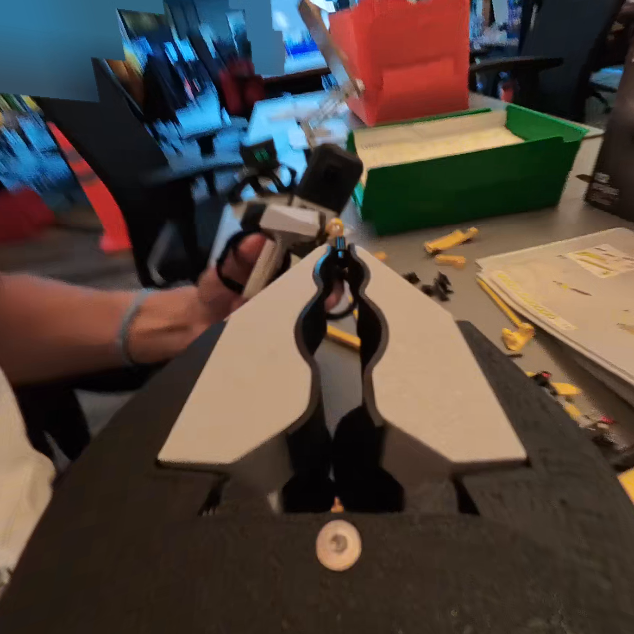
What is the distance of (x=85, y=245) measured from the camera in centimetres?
248.1

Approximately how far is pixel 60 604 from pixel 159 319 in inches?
12.01

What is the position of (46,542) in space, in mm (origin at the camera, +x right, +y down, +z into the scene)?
(-38, 32, 60)

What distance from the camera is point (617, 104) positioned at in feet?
1.305

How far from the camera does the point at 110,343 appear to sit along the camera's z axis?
14.11 inches

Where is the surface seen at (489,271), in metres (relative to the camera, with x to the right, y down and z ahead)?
(0.194, -0.053, 0.398)

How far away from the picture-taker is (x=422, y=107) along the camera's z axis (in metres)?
0.908

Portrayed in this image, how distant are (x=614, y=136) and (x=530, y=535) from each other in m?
0.552

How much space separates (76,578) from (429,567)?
0.047m

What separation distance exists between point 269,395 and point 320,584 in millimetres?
35

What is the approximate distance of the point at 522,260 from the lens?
1.333 feet

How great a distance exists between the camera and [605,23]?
846 millimetres

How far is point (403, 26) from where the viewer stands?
0.794m

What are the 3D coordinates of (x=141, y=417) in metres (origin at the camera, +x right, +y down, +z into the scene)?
(-0.033, 0.019, 0.076)

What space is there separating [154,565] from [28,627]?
0.016 metres

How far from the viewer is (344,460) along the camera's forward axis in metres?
0.219

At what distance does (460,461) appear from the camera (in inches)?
2.52

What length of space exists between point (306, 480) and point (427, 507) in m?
0.182
